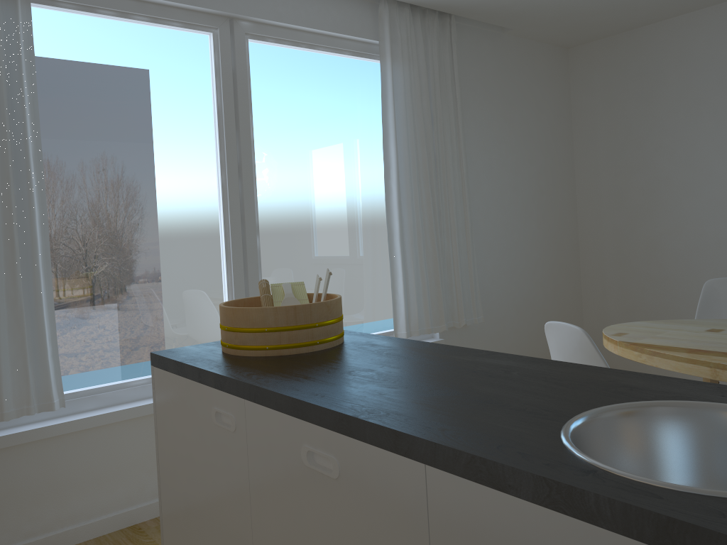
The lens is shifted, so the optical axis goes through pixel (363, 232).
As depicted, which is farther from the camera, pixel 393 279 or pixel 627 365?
pixel 627 365

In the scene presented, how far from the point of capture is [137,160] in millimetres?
3047

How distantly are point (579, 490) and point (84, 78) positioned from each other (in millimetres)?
2832

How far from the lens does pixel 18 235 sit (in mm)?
2597

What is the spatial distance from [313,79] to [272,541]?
282 cm

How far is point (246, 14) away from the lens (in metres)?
3.34

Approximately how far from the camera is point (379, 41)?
3.90 m

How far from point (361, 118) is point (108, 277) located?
5.91ft

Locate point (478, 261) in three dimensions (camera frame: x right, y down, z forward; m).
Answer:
(0.81, 0.20, 4.43)

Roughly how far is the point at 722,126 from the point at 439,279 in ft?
7.44

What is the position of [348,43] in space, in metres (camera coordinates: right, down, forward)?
(-0.09, -1.16, 3.85)

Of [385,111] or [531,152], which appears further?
[531,152]

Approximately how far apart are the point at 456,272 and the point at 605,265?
1610mm

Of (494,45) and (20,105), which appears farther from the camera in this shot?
(494,45)

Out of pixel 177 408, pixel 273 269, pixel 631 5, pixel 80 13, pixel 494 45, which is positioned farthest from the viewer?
pixel 494 45

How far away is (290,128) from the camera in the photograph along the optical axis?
3603mm

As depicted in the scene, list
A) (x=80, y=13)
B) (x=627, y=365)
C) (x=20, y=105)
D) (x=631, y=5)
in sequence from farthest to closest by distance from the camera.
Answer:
(x=627, y=365)
(x=631, y=5)
(x=80, y=13)
(x=20, y=105)

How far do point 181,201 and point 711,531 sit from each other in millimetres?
2868

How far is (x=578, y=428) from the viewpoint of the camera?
1028 mm

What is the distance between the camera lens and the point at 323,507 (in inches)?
48.3

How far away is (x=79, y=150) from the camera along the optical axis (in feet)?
9.46

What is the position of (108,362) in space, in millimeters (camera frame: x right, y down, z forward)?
(-1188, 604, 2932)

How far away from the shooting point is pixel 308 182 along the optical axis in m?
3.67
